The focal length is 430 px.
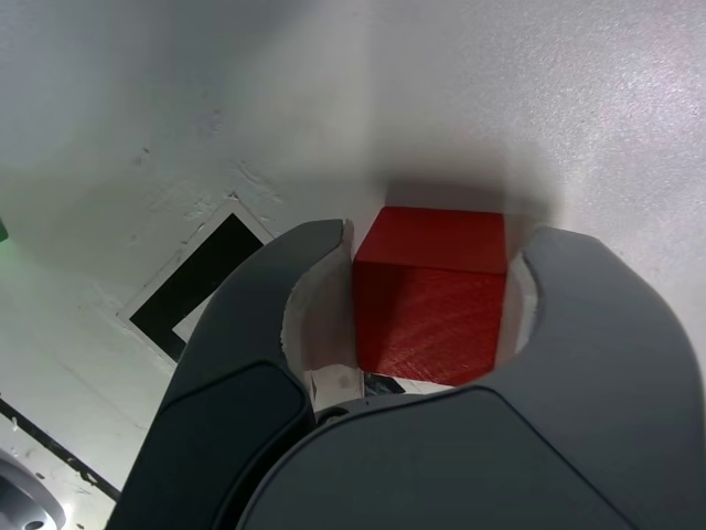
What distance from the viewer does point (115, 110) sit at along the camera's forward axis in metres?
0.163

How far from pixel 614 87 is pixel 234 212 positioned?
13.2 centimetres

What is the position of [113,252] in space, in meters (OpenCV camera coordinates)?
(-0.111, -0.006, 0.200)

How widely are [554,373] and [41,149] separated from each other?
0.212 meters

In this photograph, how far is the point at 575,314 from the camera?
0.073 metres

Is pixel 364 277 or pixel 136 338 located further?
pixel 136 338

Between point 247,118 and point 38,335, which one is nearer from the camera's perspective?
point 247,118

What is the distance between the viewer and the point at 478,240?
12.1cm

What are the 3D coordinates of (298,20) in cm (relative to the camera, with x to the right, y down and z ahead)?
(-1.5, -7.4, 12.9)

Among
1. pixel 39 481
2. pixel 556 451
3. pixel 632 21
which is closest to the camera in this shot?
pixel 556 451

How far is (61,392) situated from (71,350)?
0.049m

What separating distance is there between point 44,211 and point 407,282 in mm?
185

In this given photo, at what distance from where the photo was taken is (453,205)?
14.3 centimetres

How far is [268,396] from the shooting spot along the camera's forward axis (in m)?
0.069

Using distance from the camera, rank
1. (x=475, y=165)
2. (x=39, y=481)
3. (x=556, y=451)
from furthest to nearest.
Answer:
(x=39, y=481) > (x=475, y=165) > (x=556, y=451)

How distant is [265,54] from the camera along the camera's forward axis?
0.447 feet

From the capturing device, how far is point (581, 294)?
0.077m

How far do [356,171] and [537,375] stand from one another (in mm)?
99

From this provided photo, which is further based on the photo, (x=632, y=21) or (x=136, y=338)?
(x=136, y=338)

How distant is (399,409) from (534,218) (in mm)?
98

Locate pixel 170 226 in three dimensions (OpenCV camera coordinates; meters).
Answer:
(-0.076, -0.016, 0.182)

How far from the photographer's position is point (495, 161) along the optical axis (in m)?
0.132

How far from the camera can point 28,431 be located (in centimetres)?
32.1
